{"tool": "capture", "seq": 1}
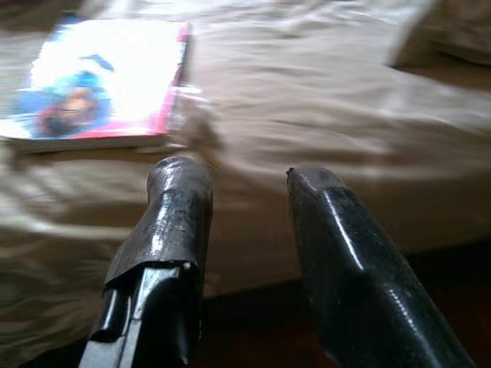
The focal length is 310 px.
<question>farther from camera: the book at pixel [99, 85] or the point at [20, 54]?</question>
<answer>the point at [20, 54]</answer>
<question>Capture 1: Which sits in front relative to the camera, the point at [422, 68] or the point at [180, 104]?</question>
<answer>the point at [180, 104]</answer>
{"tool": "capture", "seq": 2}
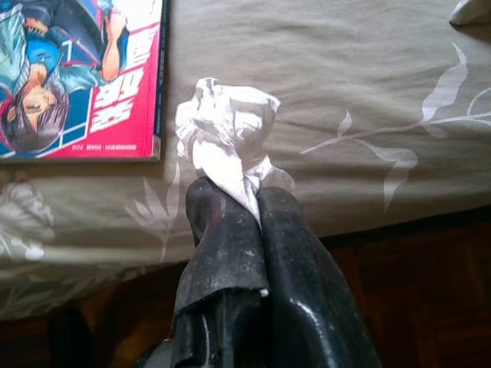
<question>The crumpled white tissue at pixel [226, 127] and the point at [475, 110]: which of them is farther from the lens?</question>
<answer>the point at [475, 110]</answer>
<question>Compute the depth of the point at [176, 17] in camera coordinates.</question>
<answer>about 25.1 centimetres</answer>
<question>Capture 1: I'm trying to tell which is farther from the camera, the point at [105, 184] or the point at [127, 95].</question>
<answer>the point at [127, 95]</answer>
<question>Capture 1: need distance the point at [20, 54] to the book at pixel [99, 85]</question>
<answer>about 13.6 centimetres</answer>
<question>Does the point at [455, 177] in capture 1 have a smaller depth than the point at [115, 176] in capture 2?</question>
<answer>no</answer>
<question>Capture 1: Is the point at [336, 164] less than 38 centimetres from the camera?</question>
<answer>yes</answer>
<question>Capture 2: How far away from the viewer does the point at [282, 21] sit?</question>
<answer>about 24.9 centimetres</answer>
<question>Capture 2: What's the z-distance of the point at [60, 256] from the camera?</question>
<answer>about 26.9 centimetres</answer>
